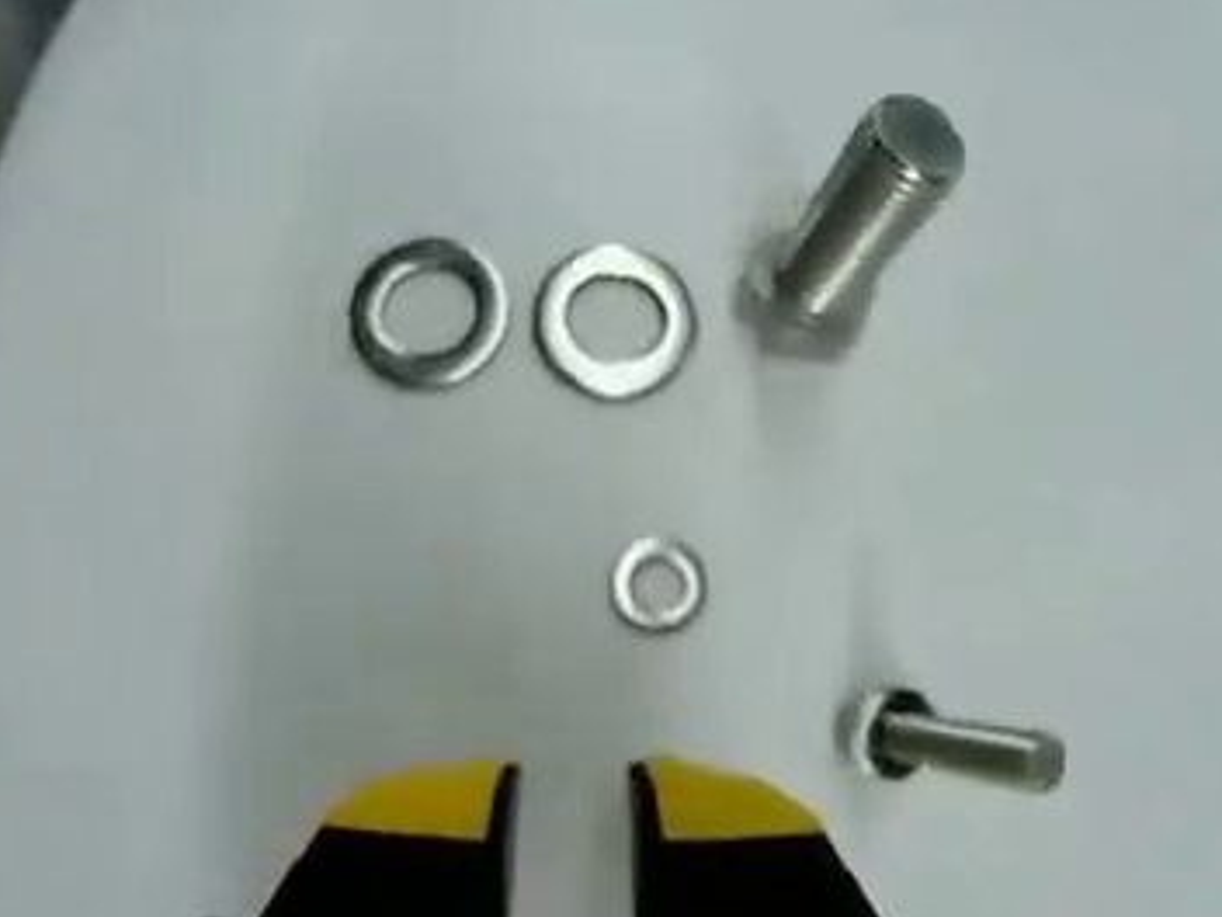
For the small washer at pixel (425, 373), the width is 3.5cm.
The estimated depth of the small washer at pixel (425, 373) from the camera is 15.4cm.
